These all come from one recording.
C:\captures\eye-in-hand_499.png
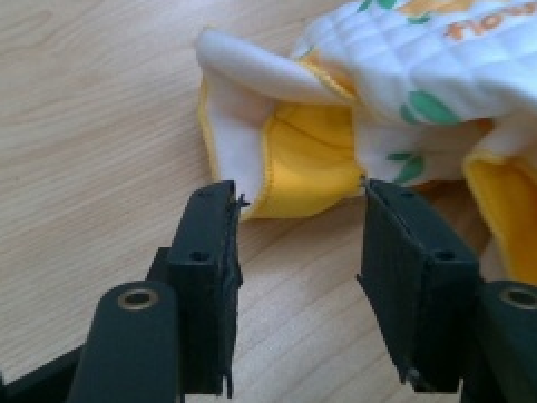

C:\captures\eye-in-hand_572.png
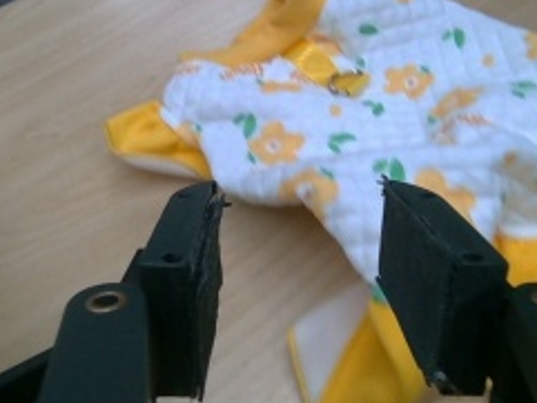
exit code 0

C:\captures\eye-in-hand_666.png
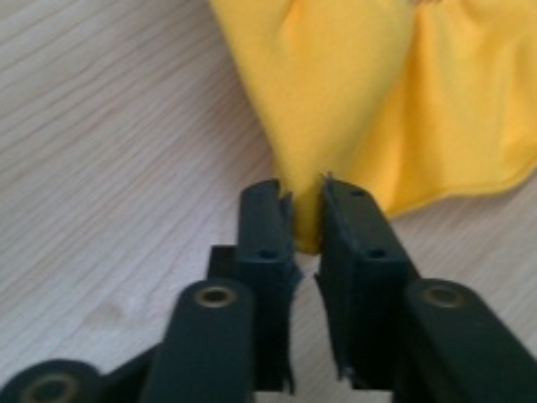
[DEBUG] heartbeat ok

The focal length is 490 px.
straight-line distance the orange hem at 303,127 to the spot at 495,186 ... 2.7 inches
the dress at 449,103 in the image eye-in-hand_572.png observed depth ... 10.0 inches
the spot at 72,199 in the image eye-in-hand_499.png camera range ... 6.6 inches
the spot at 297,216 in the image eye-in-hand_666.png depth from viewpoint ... 4.3 inches
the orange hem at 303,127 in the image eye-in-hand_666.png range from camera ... 4.4 inches
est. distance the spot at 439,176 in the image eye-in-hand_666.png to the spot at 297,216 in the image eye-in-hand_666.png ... 1.7 inches
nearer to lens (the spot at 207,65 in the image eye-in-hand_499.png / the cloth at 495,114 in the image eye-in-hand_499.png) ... the cloth at 495,114 in the image eye-in-hand_499.png
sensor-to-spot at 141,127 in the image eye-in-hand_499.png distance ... 7.4 inches
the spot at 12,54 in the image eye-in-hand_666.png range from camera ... 6.1 inches
